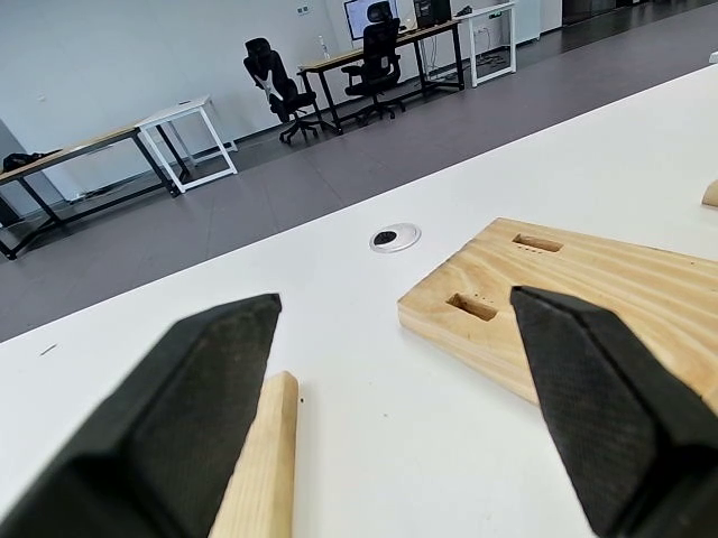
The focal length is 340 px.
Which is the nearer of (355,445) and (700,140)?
(355,445)

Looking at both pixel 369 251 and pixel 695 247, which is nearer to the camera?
pixel 695 247

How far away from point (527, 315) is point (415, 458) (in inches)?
5.45

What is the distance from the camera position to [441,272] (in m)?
0.271

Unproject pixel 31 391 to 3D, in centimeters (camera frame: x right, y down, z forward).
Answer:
(-35.0, 10.6, 33.9)

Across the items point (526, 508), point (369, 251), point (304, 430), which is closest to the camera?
point (526, 508)

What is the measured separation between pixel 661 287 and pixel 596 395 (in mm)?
195

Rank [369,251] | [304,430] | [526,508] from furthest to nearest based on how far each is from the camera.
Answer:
1. [369,251]
2. [304,430]
3. [526,508]

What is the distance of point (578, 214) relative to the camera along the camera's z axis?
13.31 inches

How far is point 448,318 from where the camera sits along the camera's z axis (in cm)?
23.4

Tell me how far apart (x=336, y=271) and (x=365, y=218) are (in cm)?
10.8

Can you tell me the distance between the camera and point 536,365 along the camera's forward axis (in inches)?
3.32

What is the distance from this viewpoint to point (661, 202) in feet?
1.057

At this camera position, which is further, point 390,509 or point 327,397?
point 327,397

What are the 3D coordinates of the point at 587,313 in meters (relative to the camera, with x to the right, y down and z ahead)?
(0.042, 0.005, 0.068)

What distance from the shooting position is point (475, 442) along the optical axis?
7.47 inches

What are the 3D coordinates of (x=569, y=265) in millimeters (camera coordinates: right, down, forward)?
(135, -15, 241)

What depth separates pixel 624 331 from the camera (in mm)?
64

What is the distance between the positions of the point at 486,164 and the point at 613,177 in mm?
152

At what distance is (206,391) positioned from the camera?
2.51 inches

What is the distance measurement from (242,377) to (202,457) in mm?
18

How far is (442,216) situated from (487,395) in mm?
240

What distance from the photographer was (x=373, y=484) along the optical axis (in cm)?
18.6
